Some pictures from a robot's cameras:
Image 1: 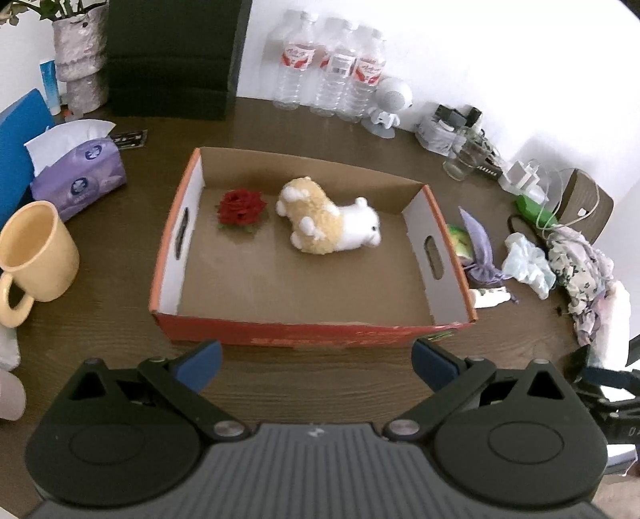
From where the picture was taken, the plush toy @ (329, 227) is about 34.0 centimetres away.
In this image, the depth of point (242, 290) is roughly 32.9 centimetres.
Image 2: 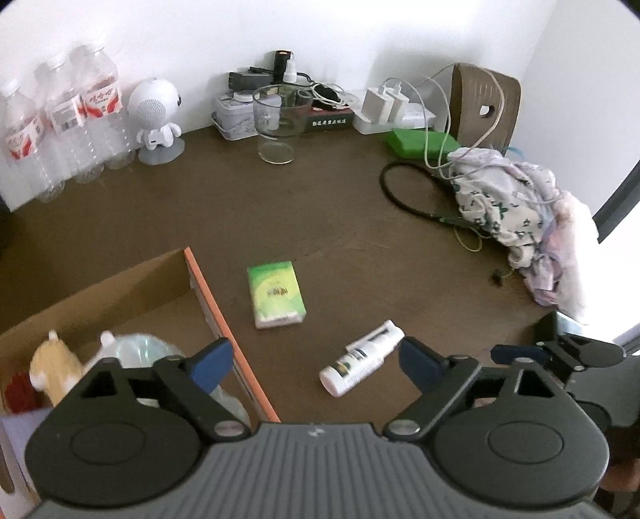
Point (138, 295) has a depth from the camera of 26.0 centimetres.
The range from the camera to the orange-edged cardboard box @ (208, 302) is 23.1 centimetres.
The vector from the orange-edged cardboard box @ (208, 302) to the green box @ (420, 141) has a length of 47.4 centimetres.
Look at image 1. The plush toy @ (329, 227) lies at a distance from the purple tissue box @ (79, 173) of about 33.3 centimetres.
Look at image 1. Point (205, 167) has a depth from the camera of 36.3 centimetres.
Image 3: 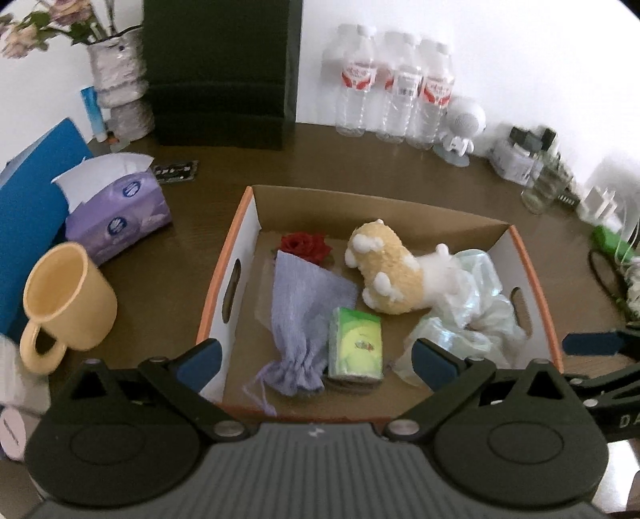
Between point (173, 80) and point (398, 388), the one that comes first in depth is point (398, 388).
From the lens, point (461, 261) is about 27.4 centimetres away.
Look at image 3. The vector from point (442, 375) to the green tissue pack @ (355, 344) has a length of 15.9 centimetres.
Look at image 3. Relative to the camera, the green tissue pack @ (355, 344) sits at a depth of 26.0 centimetres.
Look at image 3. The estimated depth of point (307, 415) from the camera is 24.6 centimetres.
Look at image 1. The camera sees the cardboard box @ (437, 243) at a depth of 38.2 centimetres.
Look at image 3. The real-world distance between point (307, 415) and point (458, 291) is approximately 17.9 centimetres.
